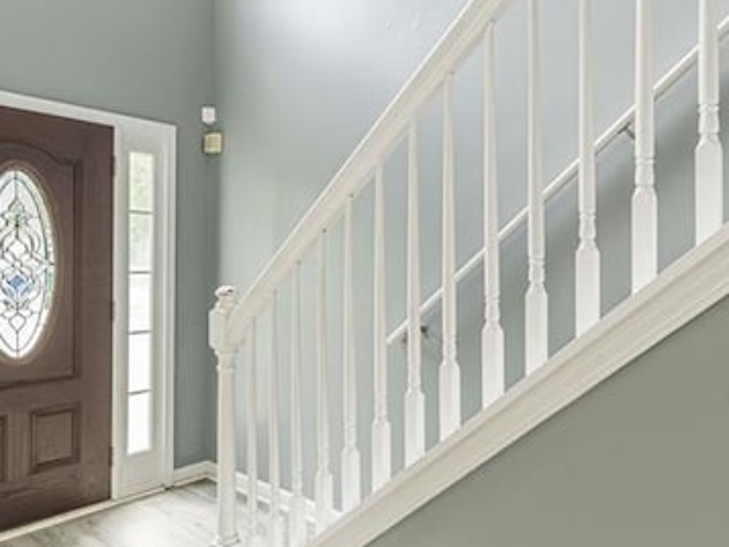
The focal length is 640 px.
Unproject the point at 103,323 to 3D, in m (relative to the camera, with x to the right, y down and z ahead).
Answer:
(-1.41, 0.27, 3.44)

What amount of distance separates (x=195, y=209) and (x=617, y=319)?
10.1ft

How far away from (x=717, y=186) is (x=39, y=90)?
10.2 ft

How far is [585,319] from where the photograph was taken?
1223 millimetres

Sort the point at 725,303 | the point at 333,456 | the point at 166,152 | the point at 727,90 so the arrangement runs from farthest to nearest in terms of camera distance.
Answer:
the point at 166,152
the point at 333,456
the point at 727,90
the point at 725,303

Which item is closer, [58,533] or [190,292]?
[58,533]

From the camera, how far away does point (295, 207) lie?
3.41 metres

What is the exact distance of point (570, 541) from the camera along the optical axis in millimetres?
1246

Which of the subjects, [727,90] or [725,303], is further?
[727,90]

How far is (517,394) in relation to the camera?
1.27 metres

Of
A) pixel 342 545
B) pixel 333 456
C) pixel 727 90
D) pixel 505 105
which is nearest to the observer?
pixel 342 545

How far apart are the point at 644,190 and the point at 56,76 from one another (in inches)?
119

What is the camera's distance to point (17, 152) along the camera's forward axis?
309 cm

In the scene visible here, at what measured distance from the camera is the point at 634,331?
1143 mm

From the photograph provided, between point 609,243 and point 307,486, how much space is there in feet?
6.57

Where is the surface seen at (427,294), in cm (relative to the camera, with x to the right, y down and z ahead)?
(28, 9, 278)

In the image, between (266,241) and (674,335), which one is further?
(266,241)

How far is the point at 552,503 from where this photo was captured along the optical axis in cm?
126

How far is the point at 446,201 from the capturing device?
145 centimetres

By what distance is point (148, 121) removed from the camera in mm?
3581

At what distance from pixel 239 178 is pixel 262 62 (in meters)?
0.67

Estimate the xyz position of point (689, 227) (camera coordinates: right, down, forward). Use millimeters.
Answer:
(1044, -149, 2032)

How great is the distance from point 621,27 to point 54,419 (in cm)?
315
